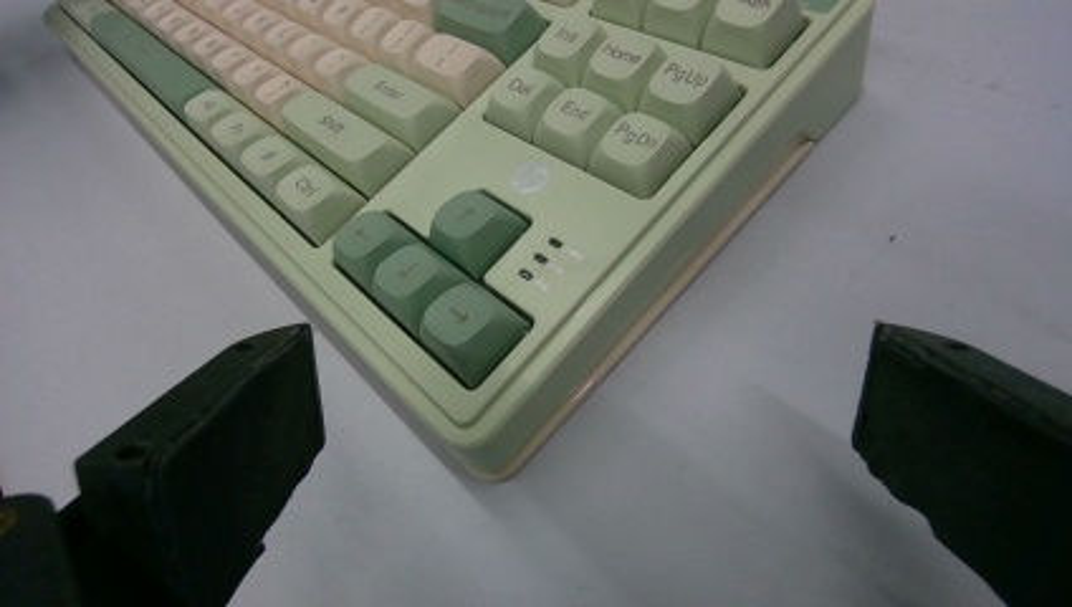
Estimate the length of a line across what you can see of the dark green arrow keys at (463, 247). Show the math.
Actual size: about 3.5 cm
Opposite edges: (398, 319), (502, 206)
Apparent size = sqrt((502 - 398)^2 + (319 - 206)^2) = 154 px
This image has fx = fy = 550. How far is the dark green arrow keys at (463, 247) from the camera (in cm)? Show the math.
Depth = focal length * actual size / apparent size = 550 * 3.5 / 154 = 12.5 cm
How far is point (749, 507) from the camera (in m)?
0.11
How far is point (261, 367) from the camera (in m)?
0.07
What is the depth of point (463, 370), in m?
0.11
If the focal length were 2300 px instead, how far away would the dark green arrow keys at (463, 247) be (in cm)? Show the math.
Depth = focal length * actual size / apparent size = 2300 * 3.5 / 154 = 52.3 cm
